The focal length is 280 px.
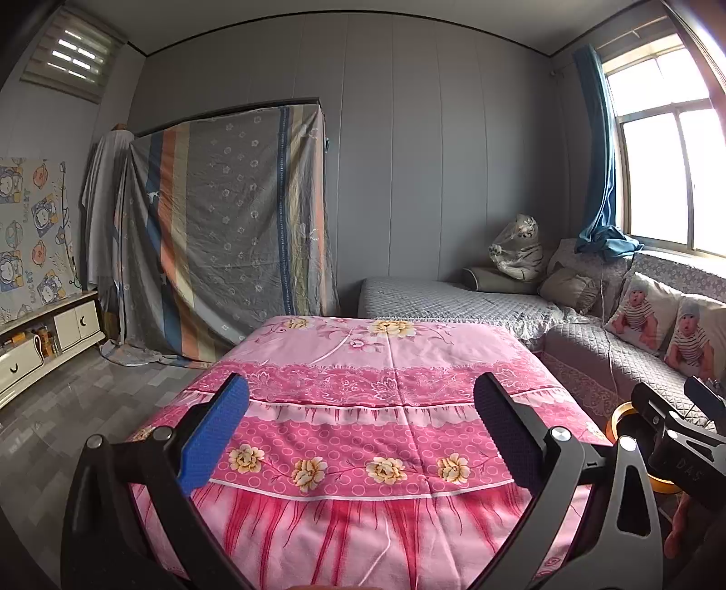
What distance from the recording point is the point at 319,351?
601mm

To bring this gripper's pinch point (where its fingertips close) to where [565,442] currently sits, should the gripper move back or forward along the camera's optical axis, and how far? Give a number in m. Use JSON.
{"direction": "back", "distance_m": 0.073}

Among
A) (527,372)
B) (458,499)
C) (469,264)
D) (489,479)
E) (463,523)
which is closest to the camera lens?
(463,523)

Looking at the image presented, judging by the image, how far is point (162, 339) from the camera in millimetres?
1567

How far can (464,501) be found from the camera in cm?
22.3

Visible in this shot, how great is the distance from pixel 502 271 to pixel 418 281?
647 mm

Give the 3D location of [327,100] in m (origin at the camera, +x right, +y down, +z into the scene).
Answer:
(-0.279, -1.518, 1.789)

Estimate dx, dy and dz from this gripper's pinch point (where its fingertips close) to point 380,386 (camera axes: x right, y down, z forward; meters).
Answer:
(0.032, 0.127, 0.346)

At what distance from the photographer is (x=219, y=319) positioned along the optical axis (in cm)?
159.1

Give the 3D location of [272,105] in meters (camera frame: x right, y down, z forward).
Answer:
(-0.560, -1.165, 1.361)

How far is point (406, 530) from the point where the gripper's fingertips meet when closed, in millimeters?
204

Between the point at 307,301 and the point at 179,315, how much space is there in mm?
902

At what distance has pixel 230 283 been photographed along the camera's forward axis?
1.554 m

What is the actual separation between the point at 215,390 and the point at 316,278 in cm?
120.1

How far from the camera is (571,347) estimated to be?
977 millimetres

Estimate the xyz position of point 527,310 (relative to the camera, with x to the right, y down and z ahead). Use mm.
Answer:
(953, 88, 1423)

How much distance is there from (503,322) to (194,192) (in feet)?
6.236

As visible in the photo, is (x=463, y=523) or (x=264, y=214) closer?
(x=463, y=523)

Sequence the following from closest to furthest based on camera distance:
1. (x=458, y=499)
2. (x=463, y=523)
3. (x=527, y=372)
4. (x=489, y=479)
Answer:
(x=463, y=523) → (x=458, y=499) → (x=489, y=479) → (x=527, y=372)

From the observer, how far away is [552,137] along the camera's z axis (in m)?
1.879

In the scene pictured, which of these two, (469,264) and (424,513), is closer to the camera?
(424,513)

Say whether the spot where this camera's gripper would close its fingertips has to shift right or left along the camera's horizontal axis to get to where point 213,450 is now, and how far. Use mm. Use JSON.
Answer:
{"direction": "left", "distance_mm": 51}

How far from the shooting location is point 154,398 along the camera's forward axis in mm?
1116

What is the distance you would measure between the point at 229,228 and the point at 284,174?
454mm

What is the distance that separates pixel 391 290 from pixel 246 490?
156.7cm

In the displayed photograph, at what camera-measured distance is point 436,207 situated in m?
2.029

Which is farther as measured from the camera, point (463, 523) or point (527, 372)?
point (527, 372)
